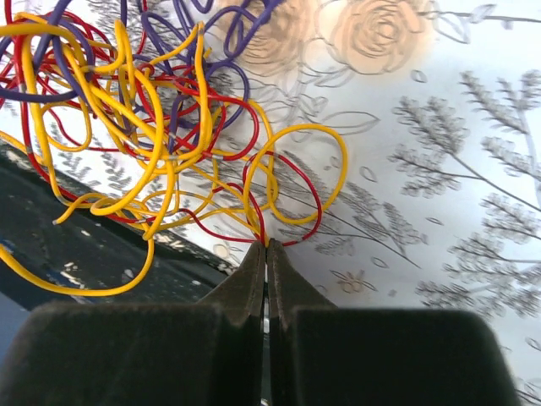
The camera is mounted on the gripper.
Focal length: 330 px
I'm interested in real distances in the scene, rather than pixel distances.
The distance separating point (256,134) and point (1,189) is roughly 9 inches.
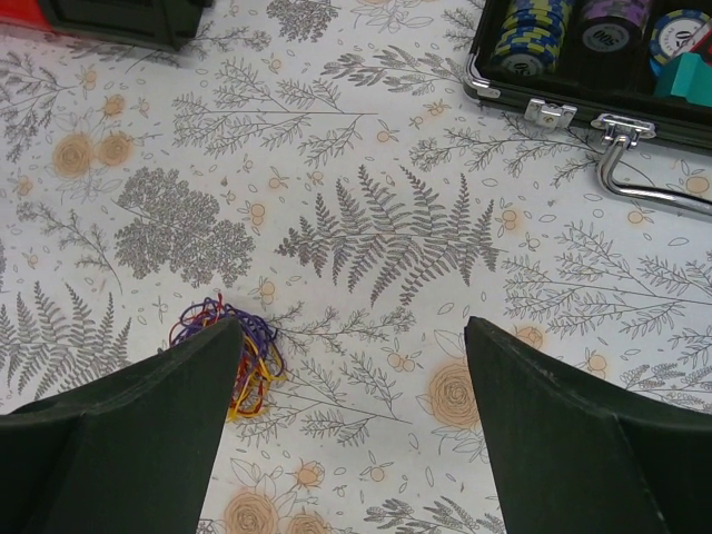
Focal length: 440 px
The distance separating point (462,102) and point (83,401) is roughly 12 inches.
